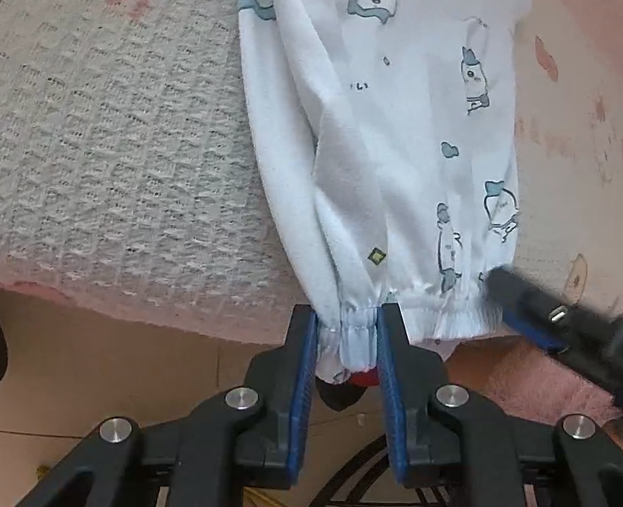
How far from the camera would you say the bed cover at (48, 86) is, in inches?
The estimated depth of the bed cover at (48, 86) from the camera is 4.8 inches.
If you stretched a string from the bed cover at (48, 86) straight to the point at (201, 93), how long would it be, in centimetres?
The distance separating the bed cover at (48, 86) and the point at (201, 93) is roughly 6.4 centimetres.
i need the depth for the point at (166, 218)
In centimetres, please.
From where the picture was taken, the point at (166, 218) is about 15.1 centimetres away.
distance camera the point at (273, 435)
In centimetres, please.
Measured from the camera, the point at (273, 435) is 7.7 centimetres away.
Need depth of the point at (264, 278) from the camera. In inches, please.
The point at (264, 278) appears at a camera distance of 6.8 inches.
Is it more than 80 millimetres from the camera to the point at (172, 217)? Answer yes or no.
yes
